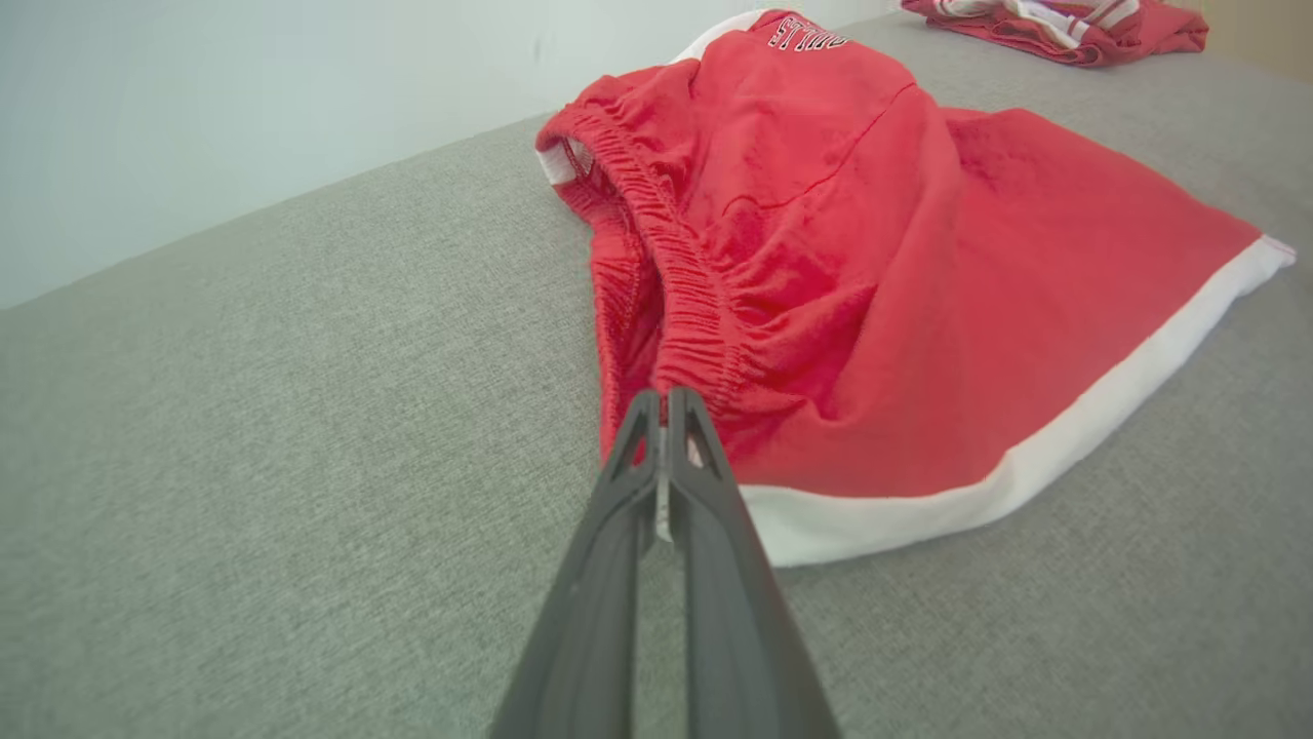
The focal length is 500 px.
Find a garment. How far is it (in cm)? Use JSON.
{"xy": [923, 283], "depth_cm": 16.5}
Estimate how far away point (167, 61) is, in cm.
33.2
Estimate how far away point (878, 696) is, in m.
0.12
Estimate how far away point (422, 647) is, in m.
0.13
